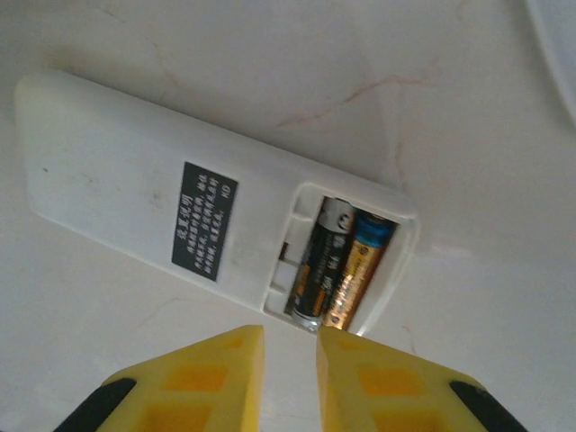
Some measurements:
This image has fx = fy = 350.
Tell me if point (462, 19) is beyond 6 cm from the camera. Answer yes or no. Yes
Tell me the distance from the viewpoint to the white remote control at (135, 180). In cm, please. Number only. 11.1
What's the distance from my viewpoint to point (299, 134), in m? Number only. 0.106
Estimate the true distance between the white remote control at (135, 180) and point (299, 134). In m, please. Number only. 0.053
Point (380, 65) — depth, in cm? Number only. 9.3
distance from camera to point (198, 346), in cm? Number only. 7.7
